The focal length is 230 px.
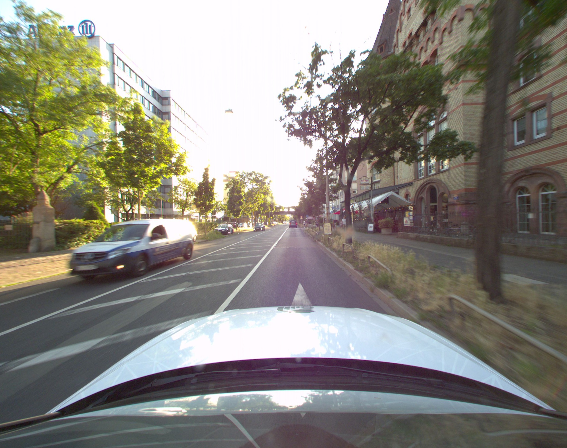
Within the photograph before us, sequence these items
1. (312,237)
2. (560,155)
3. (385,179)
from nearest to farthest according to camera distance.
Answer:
1. (560,155)
2. (312,237)
3. (385,179)

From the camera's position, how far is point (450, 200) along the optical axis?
14809 mm

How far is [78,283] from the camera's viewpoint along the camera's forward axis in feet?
21.1

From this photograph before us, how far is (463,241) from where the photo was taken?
28.3 feet

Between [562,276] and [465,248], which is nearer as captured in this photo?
[562,276]

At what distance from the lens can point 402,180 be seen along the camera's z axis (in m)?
21.3

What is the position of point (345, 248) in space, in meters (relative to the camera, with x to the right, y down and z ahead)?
(2.85, 1.09, 10.20)

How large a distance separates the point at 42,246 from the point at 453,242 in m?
20.2

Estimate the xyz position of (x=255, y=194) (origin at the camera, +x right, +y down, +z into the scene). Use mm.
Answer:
(-6477, -6958, 53541)

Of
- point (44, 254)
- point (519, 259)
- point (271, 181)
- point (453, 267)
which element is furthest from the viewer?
point (271, 181)

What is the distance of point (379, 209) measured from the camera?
1080 inches

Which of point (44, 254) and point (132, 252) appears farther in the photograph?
point (44, 254)

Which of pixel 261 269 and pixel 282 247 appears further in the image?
pixel 282 247

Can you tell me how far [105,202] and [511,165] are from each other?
4423 centimetres

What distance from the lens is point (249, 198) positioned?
48194 millimetres

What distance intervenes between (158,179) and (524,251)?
17193 millimetres

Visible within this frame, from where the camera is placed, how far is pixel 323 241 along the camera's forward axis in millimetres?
15235

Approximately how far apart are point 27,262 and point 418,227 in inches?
721

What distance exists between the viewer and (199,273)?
6.89m

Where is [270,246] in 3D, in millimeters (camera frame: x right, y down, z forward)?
(-780, 1376, 14117)

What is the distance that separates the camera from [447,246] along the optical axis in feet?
30.1

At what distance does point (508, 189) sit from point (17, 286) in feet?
71.8

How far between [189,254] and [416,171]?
62.4 feet
